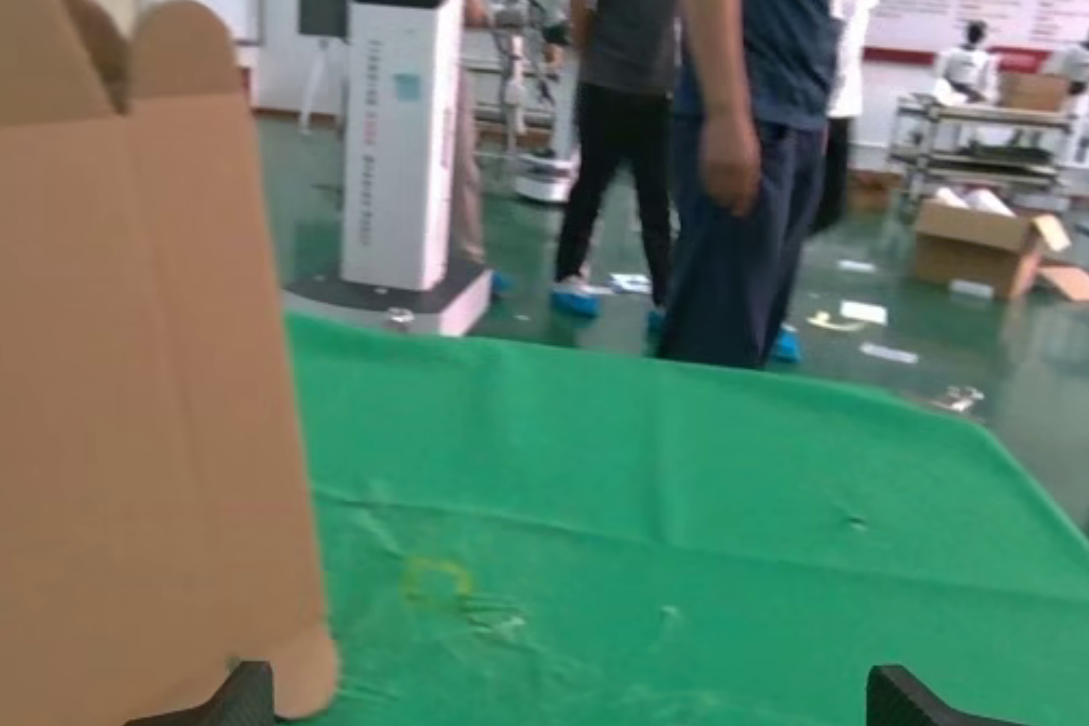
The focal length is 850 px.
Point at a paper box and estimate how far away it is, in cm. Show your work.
Location: (969, 247)
Edge pixels: (986, 289), (996, 214)
Size in pixels = √((996 − 986)² + (289 − 214)²) = 76 px
Actual size ≈ 33.6 cm
Depth = focal length × actual size / size in pixels = 850 × 33.6 / 76 = 375.8 cm
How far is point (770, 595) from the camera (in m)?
0.481
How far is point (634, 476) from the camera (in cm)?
60.4
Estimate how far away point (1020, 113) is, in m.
4.723
